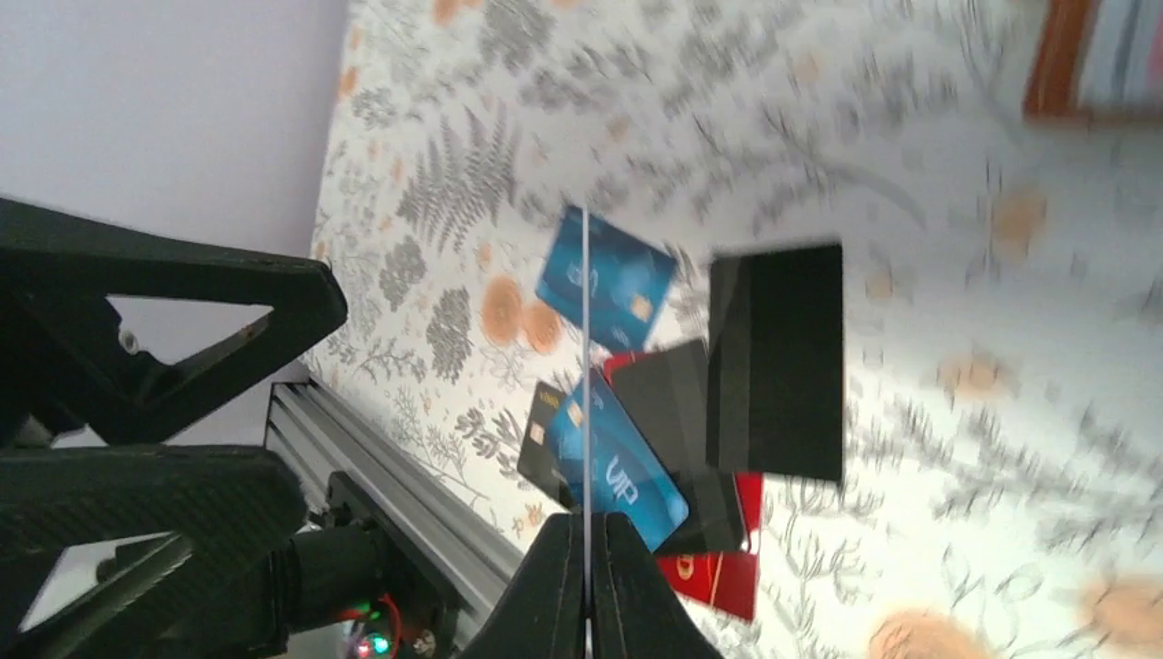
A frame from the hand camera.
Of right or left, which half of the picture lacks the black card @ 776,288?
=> left
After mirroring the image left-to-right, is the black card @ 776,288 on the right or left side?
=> left
